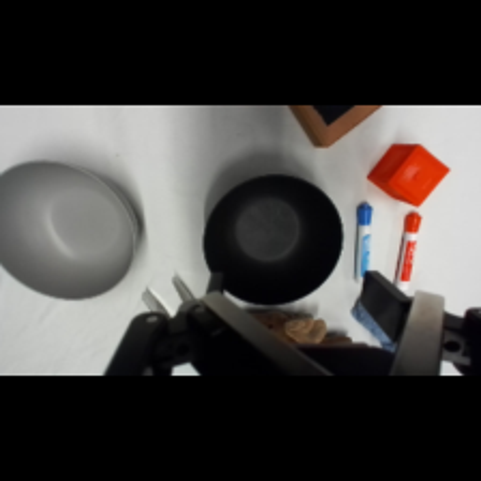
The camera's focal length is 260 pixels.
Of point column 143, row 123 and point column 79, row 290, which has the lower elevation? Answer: Point column 143, row 123
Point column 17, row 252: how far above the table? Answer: 40 mm
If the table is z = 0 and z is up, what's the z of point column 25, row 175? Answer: 39 mm
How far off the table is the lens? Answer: 362 mm
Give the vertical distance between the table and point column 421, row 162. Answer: 51 mm
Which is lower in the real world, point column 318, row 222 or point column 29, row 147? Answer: Point column 29, row 147
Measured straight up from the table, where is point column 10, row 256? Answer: 50 mm
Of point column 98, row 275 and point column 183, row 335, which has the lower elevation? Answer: Point column 98, row 275
